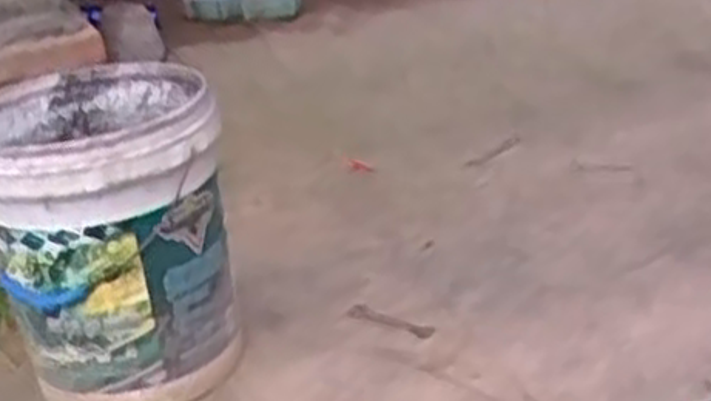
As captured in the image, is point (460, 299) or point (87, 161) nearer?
point (87, 161)

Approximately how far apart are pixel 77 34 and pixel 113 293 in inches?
35.38

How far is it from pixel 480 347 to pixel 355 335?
174 millimetres

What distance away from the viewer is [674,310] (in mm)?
1481

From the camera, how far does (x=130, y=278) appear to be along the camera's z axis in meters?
1.388

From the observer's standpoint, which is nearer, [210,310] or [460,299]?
[210,310]

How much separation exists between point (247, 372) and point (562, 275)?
47.3cm

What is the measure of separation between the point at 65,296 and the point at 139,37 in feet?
3.910

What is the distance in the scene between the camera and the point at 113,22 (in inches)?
95.51

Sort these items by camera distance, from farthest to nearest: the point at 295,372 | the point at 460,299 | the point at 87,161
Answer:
the point at 460,299, the point at 295,372, the point at 87,161

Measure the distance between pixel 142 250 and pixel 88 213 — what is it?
0.084 meters

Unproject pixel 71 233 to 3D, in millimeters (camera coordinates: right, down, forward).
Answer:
(-320, 38, 1338)

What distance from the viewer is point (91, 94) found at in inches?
61.74

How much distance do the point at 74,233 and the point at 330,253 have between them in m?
0.537

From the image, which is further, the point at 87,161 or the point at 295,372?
the point at 295,372

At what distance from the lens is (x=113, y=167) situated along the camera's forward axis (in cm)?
130.5

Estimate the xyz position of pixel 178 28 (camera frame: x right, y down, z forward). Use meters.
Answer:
(-0.408, -0.398, 2.729)

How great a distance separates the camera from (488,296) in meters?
1.623

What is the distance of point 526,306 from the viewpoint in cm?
154.6

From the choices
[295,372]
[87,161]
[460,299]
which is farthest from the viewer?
[460,299]

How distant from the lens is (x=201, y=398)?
1.479 m

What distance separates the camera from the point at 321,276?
173.4 cm

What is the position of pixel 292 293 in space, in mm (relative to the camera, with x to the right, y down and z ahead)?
(-93, 139, 1719)
